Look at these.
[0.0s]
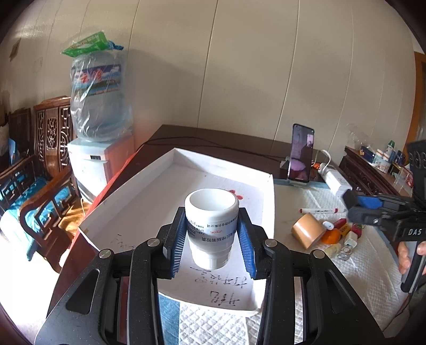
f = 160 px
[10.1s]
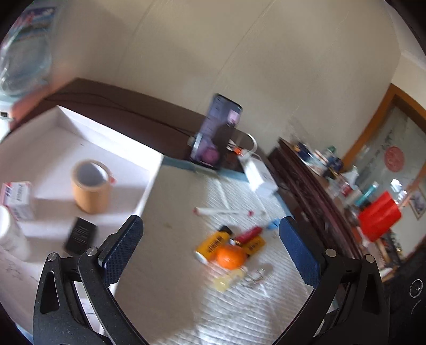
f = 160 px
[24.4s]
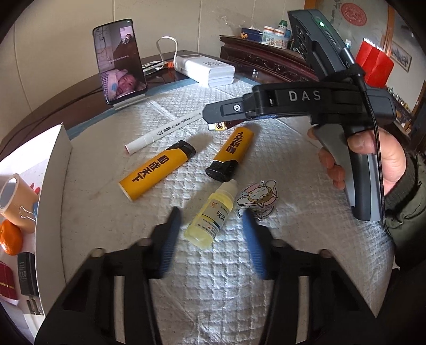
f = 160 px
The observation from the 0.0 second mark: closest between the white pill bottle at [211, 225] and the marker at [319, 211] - The white pill bottle.
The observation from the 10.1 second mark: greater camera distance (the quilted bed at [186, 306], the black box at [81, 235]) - The quilted bed.
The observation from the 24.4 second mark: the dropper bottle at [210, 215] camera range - 10.6 centimetres.
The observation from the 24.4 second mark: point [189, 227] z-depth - 10.2 centimetres.
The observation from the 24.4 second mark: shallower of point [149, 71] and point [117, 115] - Point [117, 115].
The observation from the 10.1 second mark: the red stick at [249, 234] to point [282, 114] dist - 76.4 centimetres.
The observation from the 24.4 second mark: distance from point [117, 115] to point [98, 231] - 18.0 centimetres.
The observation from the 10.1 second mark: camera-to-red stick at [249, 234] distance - 26.4 centimetres.
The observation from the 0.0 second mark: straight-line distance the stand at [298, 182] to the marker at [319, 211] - 11.1 centimetres.
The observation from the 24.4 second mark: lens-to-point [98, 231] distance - 10.7 centimetres.
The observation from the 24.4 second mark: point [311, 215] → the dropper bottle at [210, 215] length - 10.0 centimetres.
